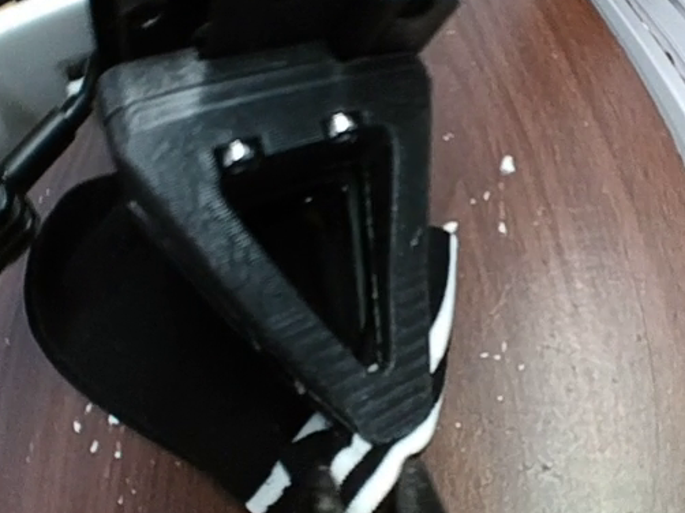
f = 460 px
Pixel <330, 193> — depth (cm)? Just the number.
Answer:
10.4
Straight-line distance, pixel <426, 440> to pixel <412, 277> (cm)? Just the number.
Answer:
3.6
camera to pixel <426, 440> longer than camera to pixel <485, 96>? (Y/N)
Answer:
N
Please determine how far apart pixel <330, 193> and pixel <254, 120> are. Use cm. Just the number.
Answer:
3.2
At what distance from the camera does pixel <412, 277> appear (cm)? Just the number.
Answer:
9.2
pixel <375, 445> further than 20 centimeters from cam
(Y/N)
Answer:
N
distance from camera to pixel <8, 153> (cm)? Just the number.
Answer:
7.8
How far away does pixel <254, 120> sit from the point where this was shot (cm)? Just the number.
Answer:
7.7
